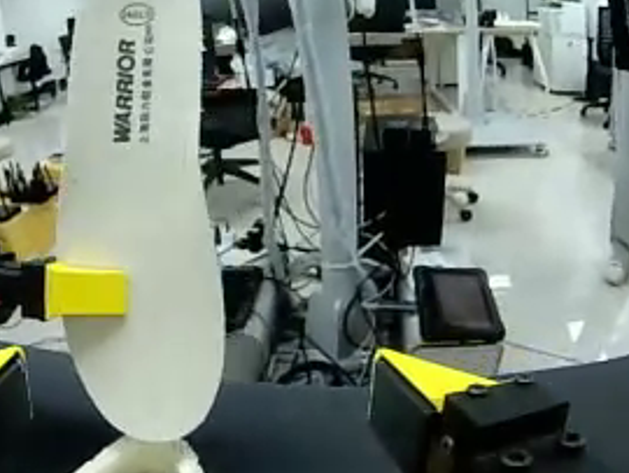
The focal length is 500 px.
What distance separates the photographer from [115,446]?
0.243 meters

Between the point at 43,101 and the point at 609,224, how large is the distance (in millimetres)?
6229

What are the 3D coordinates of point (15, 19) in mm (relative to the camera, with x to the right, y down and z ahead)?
(-3809, -2822, 5089)

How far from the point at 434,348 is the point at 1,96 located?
5930mm

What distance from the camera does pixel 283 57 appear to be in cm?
147.7

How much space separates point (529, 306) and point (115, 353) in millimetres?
1752

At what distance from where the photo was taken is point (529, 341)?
5.025 feet

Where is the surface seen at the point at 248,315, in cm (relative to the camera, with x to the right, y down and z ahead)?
(-15.0, 18.5, 113.2)

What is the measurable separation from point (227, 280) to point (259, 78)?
1.726 ft

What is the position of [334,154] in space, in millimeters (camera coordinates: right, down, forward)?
(43, -167, 1013)

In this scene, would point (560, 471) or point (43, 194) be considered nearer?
point (560, 471)

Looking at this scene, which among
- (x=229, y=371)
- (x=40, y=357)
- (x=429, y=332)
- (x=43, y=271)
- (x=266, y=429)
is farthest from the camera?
(x=229, y=371)

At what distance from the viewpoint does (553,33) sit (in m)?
4.194

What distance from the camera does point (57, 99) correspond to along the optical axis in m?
5.561

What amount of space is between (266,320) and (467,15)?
9.598 feet

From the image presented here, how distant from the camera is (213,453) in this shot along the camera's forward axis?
29.7 centimetres

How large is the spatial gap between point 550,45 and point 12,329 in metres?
4.936

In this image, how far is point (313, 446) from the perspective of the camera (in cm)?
30.5

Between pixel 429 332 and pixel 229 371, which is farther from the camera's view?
pixel 229 371

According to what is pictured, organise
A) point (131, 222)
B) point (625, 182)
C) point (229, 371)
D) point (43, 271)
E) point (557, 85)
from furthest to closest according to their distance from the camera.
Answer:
1. point (557, 85)
2. point (625, 182)
3. point (229, 371)
4. point (131, 222)
5. point (43, 271)

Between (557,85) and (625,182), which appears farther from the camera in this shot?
(557,85)

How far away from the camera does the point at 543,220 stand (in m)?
2.284

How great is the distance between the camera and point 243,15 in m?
1.024
